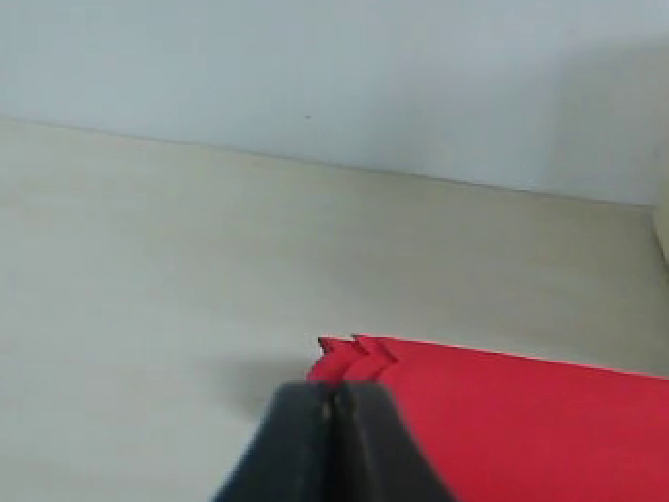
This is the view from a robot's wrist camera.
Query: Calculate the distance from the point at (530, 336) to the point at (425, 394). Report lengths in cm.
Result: 10.0
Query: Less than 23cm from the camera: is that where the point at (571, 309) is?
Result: No.
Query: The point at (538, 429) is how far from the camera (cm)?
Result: 45.2
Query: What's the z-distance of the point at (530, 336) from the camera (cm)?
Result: 53.6
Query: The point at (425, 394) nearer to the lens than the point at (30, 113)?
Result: Yes.
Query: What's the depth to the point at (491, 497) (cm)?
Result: 41.0
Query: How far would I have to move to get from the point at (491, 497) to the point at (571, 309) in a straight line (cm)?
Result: 18.9
